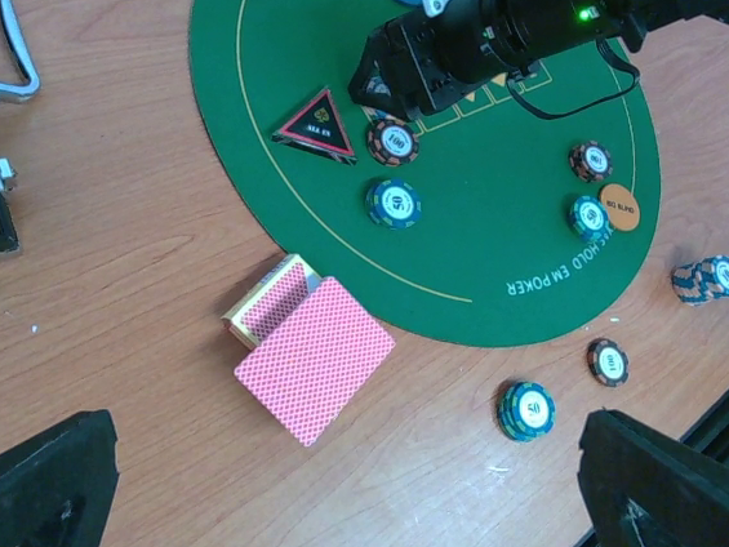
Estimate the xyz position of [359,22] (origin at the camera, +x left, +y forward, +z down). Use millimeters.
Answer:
(5, 442, -223)

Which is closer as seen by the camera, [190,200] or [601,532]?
[601,532]

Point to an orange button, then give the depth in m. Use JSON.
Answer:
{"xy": [619, 207], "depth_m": 0.499}

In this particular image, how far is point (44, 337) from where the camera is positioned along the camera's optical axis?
0.944 ft

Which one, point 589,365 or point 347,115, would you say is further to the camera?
point 589,365

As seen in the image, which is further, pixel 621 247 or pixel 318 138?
pixel 621 247

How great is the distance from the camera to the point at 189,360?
31.5cm

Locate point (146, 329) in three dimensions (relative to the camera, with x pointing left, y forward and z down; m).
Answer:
(0.136, 0.310, 0.035)

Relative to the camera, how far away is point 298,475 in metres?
0.32

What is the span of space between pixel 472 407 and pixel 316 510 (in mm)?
138

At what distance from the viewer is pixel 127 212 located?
0.33 meters

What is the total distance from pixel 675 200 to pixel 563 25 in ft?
1.16

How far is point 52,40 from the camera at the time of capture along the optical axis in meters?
0.34

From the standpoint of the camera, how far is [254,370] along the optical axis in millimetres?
297

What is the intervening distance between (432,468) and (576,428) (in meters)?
0.14

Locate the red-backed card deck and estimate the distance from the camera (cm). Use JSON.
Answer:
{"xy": [311, 352], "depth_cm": 31.4}

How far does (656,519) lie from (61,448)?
0.296ft

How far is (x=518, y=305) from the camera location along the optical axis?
1.392 feet

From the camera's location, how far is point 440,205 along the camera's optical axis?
16.60 inches
